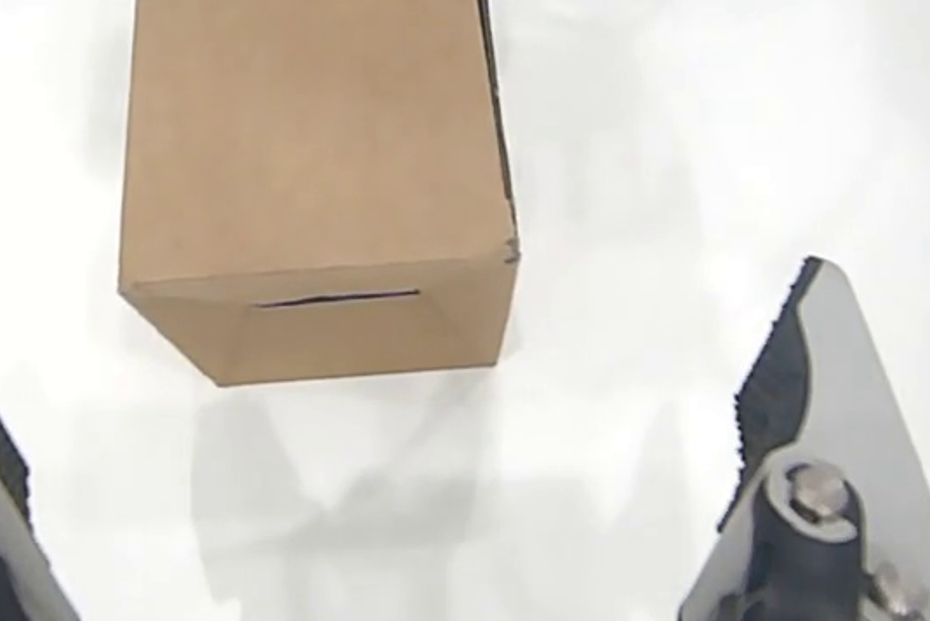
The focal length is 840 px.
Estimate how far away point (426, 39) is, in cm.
18.7
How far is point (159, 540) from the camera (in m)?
0.221
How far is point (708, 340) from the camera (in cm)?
23.5
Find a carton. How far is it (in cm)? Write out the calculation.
Location: (317, 206)
Edges: (127, 144), (501, 117)
Apparent size = √((501 − 127)² + (144 − 117)²) = 375 px
Physical size ≈ 8.1 cm
Depth = focal length × physical size / apparent size = 840 × 8.1 / 375 = 18.1 cm
